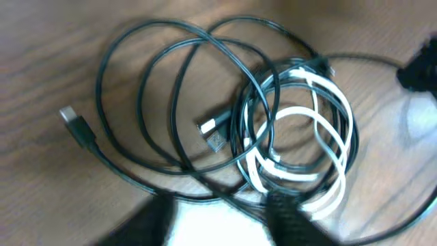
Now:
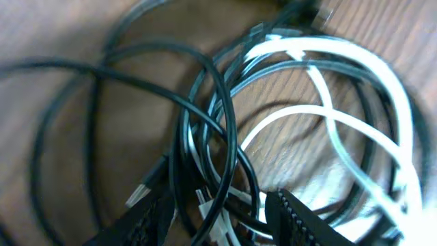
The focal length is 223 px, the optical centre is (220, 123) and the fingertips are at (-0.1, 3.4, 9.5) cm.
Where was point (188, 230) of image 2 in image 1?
[232, 152]
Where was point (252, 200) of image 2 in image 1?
[268, 146]
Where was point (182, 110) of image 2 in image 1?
[248, 88]
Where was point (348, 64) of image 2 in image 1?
[333, 97]
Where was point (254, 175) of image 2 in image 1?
[272, 137]
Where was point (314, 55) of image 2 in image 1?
[317, 86]
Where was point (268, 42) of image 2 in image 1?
[298, 70]
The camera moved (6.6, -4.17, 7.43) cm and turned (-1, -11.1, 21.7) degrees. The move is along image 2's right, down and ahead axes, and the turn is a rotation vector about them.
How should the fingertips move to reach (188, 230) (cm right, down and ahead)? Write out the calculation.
In image 1: (232, 152)
Lens distortion: small
With the camera's turn undone = (232, 152) rotated by (1, 11.1, -21.7) degrees = (285, 134)
Shift in x = 285 - 188 = 97 px
Pixels from centre = 285 - 220 = 65 px
Depth = (focal length * move right - pixels from centre * move ahead) / shift = (223 * 6.6 - 65 * 7.43) / 97 = (1471.8 - 482.95) / 97 = 988.85 / 97 = 10.2 cm
Right of the camera = (x - centre x) * depth / focal length = (188 - 220) * 10.2 / 223 = -1.5 cm
Down from the camera = (y - centre y) * depth / focal length = (230 - 123) * 10.2 / 223 = 4.9 cm
Offset = (right, down, depth) - fingertips = (-1.5, 4.9, 10.2) - (-0.1, 3.4, 9.5) = (-1.4, 1.5, 0.7) cm
Between the fingers? maybe
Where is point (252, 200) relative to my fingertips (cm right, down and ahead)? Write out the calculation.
In image 1: (268, 146)
Lens distortion: small
With the camera's turn undone = (268, 146) rotated by (1, 11.1, -21.7) degrees = (320, 114)
Shift in y = 114 - 200 = -86 px
Pixels from centre = 114 - 123 = -9 px
Depth = (focal length * move down - pixels from centre * move ahead) / shift = (223 * (-4.17) - (-9) * 7.43) / (-86) = (-929.91 - (-66.87)) / (-86) = -863.04 / (-86) = 10.0 cm
Right of the camera = (x - centre x) * depth / focal length = (252 - 220) * 10.0 / 223 = 1.4 cm
Down from the camera = (y - centre y) * depth / focal length = (200 - 123) * 10.0 / 223 = 3.5 cm
Offset = (right, down, depth) - fingertips = (1.4, 3.5, 10.0) - (-0.1, 3.4, 9.5) = (1.5, 0.1, 0.5) cm
Between the fingers? yes
